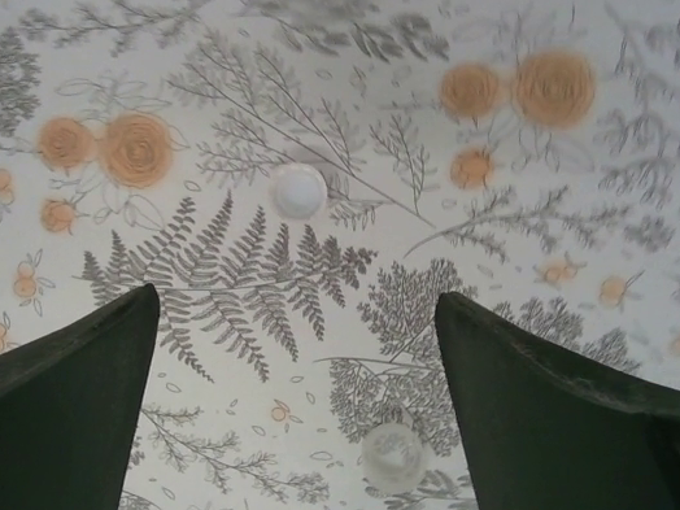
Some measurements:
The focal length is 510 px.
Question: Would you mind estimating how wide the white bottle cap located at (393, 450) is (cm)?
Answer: 3.3 centimetres.

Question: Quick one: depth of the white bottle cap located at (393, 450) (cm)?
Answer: 26.7 centimetres.

